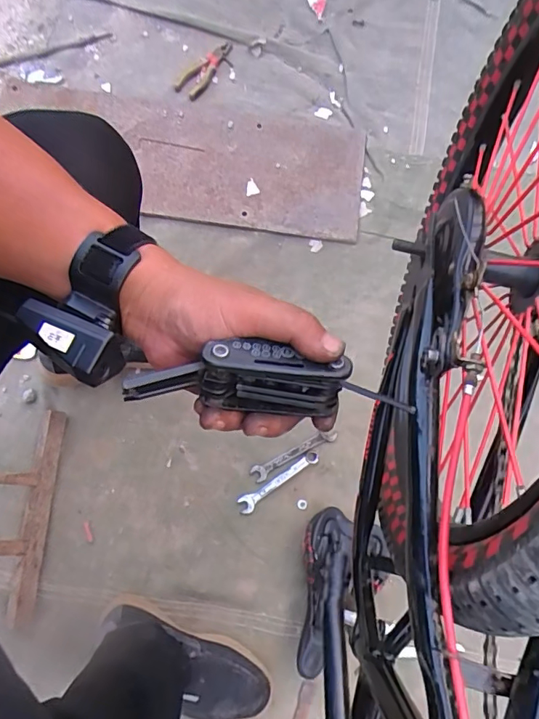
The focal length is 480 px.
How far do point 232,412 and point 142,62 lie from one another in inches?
39.90

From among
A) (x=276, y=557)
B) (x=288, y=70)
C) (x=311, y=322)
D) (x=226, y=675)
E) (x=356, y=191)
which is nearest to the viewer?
(x=311, y=322)

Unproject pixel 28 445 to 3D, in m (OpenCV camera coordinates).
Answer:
(-0.388, 0.139, 0.765)

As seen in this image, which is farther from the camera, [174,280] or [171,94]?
[171,94]

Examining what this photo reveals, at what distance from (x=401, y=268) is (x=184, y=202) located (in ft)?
1.407

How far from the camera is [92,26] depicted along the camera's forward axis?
3.447 feet

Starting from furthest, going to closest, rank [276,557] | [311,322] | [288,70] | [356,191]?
[288,70] > [356,191] > [276,557] > [311,322]

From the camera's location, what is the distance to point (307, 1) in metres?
1.110

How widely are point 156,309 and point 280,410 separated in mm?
100

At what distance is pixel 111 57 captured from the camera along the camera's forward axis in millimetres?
1019

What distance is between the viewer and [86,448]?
78.1cm

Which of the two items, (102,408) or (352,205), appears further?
(352,205)

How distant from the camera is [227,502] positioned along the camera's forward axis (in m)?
0.777

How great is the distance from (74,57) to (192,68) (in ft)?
0.847

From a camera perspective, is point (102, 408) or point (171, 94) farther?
point (171, 94)

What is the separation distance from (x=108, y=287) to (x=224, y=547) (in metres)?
0.575

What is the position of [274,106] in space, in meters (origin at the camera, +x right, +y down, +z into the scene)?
(0.010, -0.535, 1.005)

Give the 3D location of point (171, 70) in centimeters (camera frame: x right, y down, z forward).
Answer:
(-21.3, -62.7, 102.9)

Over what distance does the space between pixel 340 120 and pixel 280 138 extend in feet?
0.458

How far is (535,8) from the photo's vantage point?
378mm

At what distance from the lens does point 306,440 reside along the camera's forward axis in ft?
2.617

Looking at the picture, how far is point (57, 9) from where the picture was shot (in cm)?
106.4

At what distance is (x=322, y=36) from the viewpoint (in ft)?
3.505
